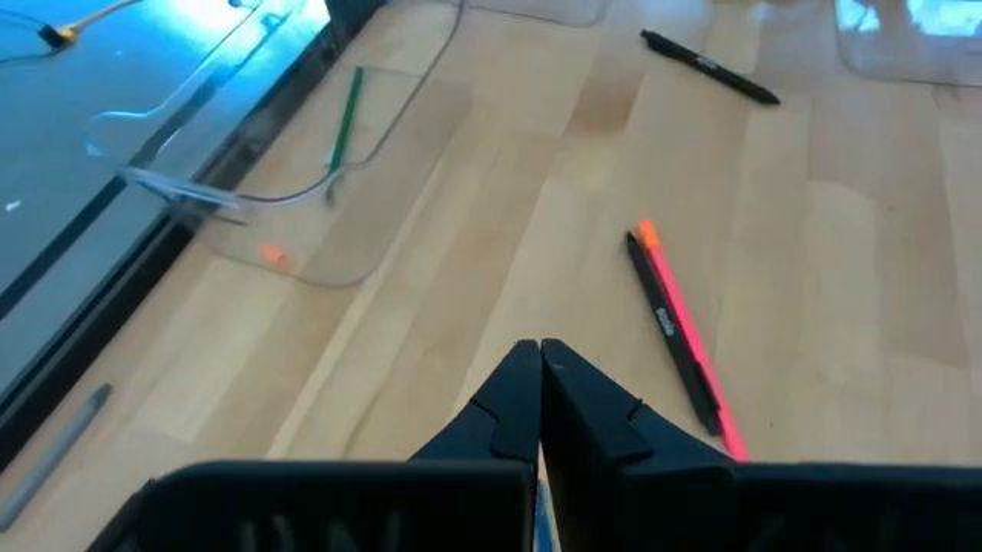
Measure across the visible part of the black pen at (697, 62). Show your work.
True span ≈ 14.1 cm
Edge pixels: (641, 35), (779, 103)
Apparent span = √((779 − 641)² + (103 − 35)²) = 154 px
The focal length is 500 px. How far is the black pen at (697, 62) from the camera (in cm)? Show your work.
Depth = focal length × true span ÷ apparent span = 500 × 14.1 ÷ 154 = 45.8 cm
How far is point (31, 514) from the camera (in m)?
0.280
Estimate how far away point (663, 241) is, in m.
0.353
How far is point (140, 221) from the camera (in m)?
0.379
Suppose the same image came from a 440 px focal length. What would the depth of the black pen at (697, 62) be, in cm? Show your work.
Depth = focal length × true span ÷ apparent span = 440 × 14.1 ÷ 154 = 40.3 cm
